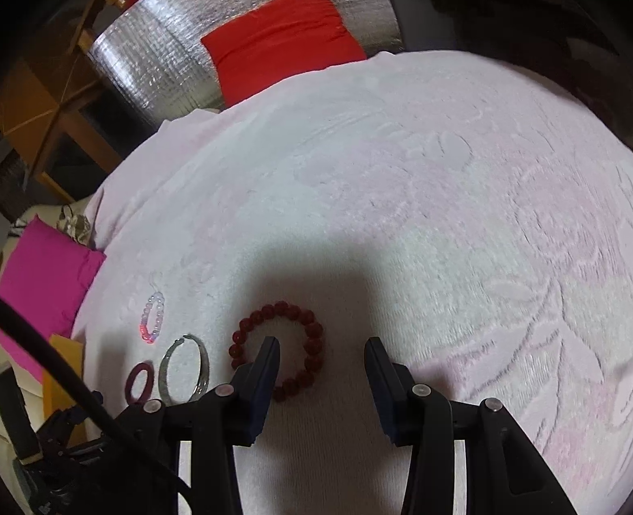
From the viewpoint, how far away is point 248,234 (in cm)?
20.5

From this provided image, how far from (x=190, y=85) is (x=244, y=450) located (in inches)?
39.95

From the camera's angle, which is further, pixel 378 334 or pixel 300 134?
pixel 300 134

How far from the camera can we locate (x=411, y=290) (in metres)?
0.13

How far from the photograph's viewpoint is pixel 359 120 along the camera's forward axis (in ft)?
0.79

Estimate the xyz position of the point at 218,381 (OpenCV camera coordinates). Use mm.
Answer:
(-66, 82, 143)

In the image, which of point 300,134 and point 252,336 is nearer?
point 252,336

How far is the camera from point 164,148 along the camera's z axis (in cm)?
43.4

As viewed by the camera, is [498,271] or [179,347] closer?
[498,271]

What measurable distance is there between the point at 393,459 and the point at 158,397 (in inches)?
7.57

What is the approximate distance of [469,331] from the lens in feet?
0.35

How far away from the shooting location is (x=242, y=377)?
8.6cm

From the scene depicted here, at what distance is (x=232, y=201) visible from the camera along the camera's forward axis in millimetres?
242

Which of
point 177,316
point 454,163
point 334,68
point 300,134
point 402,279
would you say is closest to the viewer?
point 402,279

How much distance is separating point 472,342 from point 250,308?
139 millimetres

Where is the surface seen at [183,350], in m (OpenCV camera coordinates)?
(-0.109, 0.074, 0.172)

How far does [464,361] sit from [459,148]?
170mm

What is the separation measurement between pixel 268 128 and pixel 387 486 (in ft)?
1.30

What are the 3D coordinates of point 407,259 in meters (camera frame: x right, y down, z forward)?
(0.053, 0.000, 0.140)

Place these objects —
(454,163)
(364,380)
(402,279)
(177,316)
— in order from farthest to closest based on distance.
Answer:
(177,316) → (454,163) → (402,279) → (364,380)

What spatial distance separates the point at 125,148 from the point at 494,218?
3.511 feet

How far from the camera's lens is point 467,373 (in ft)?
0.31

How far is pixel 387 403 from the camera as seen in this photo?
7.5cm
